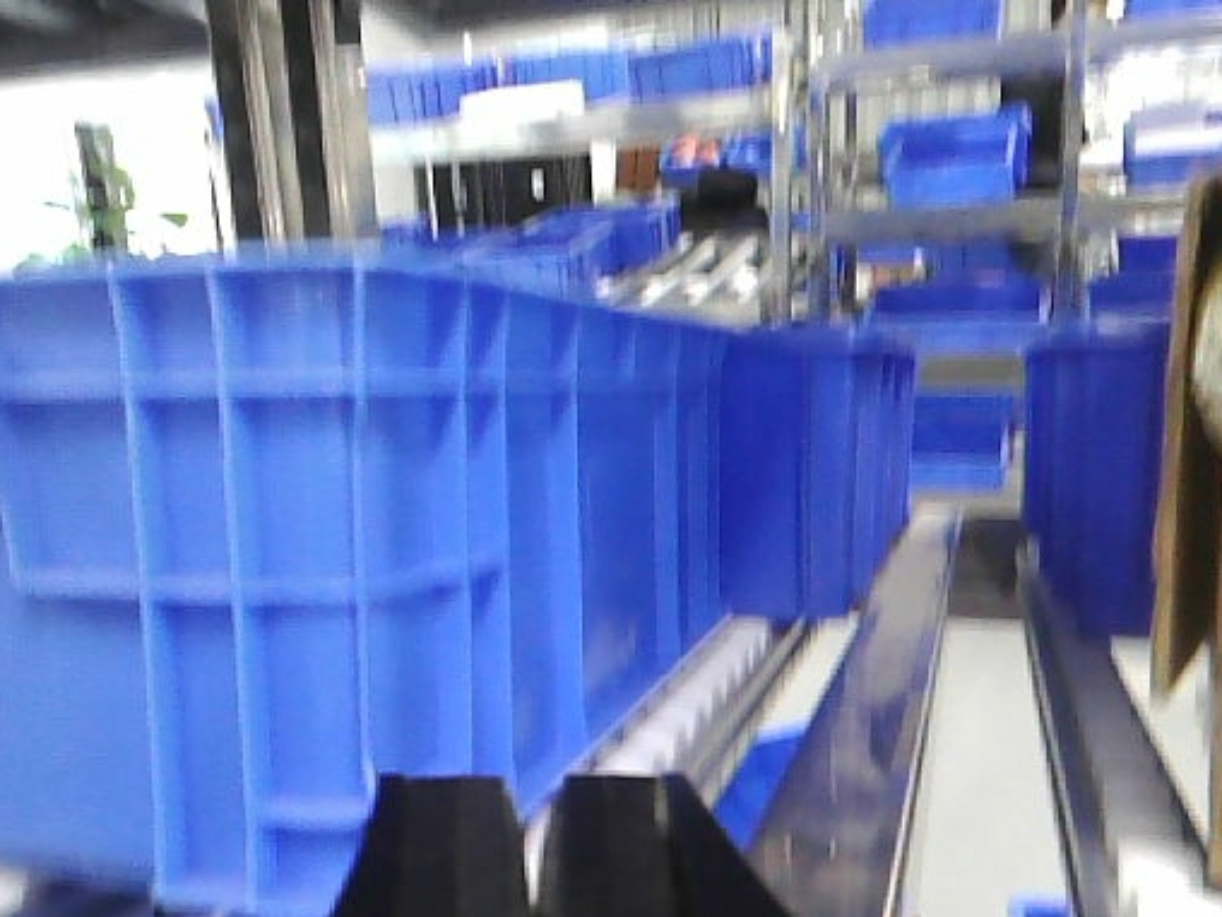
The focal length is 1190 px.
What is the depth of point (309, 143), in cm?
96.9
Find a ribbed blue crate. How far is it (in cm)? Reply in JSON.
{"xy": [1095, 379], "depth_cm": 60.8}
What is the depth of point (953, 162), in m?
2.579
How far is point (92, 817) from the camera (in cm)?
32.5
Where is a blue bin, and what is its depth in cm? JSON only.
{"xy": [816, 398], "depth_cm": 64.9}
